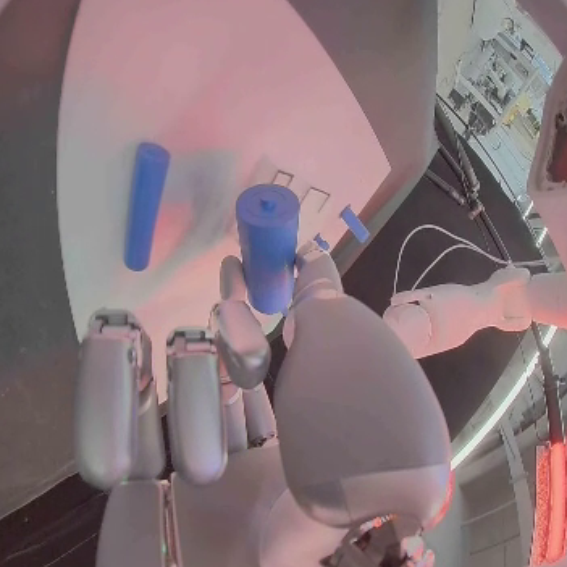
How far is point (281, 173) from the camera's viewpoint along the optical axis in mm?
136

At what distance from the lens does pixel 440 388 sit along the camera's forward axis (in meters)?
0.863

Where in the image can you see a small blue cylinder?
(270, 244)

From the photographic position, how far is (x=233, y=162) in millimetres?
119

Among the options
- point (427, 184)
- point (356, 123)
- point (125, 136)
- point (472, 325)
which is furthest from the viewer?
point (427, 184)

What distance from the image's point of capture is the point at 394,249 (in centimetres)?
73.5

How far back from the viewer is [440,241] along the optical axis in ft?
2.156

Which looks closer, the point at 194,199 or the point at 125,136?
the point at 125,136

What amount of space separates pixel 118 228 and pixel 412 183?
0.691 m

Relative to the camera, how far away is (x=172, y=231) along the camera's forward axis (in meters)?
0.118

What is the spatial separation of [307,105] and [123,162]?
110 millimetres

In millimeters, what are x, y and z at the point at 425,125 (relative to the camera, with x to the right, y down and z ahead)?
(247, -231, 305)

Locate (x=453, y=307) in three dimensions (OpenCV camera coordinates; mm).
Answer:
(340, 30, 357)

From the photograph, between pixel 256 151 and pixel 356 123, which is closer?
pixel 256 151

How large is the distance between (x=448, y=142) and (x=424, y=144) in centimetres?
29.1

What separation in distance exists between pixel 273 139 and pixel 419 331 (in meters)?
0.377

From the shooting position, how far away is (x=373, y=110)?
0.179 m

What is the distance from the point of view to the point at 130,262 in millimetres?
93
